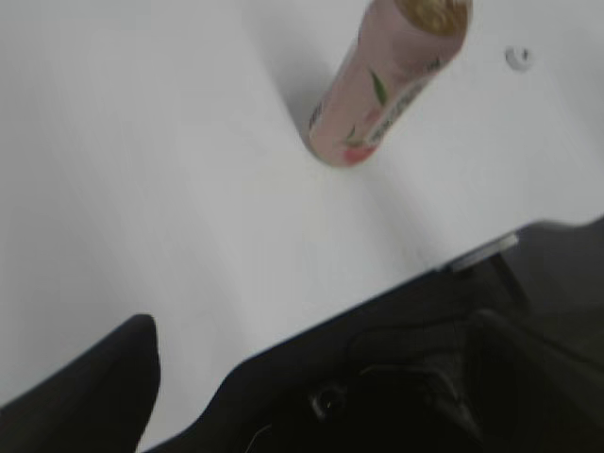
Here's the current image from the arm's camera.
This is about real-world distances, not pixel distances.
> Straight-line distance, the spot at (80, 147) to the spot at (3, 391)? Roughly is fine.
Approximately 7 in.
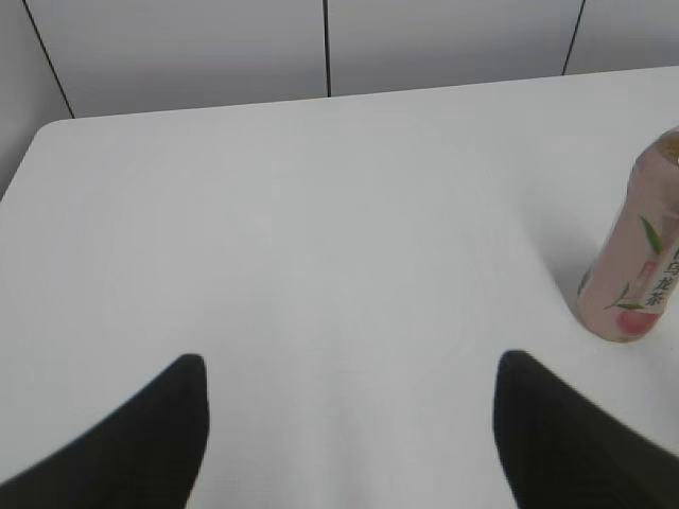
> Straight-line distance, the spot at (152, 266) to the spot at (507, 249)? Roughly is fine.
Approximately 12 in.
